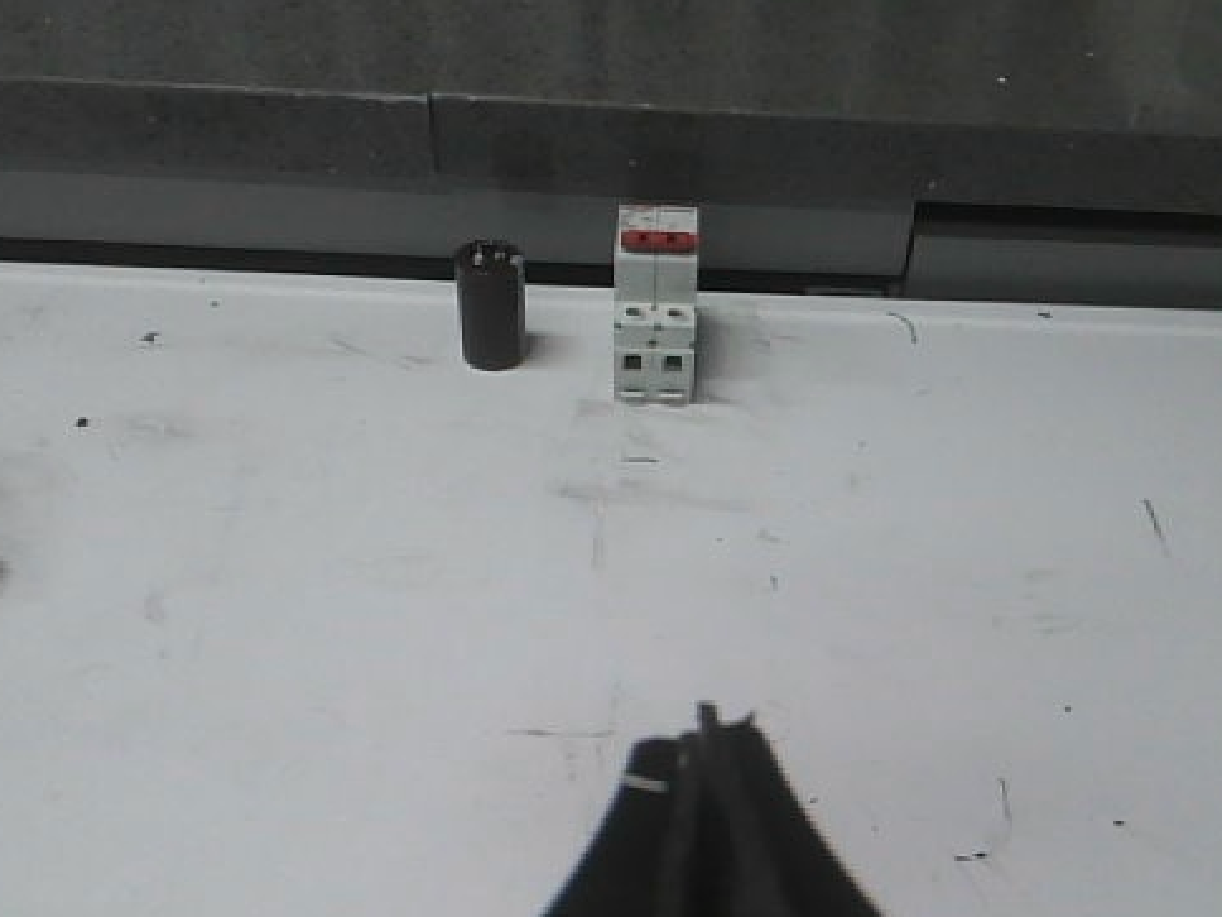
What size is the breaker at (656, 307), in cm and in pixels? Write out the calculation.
Physical size ≈ 8.4 cm
Opposite edges: (656, 205), (656, 400)
Size in the image = 400 - 205 = 195 px
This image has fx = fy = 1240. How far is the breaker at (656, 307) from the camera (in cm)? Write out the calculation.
Distance from the camera = focal length * physical size / size in the image = 1240 * 8.4 / 195 = 53.4 cm
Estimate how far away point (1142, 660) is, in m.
0.447
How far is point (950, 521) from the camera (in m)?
0.499
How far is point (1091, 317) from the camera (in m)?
0.618
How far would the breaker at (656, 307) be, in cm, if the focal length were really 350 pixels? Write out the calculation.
Distance from the camera = focal length * physical size / size in the image = 350 * 8.4 / 195 = 15.1 cm
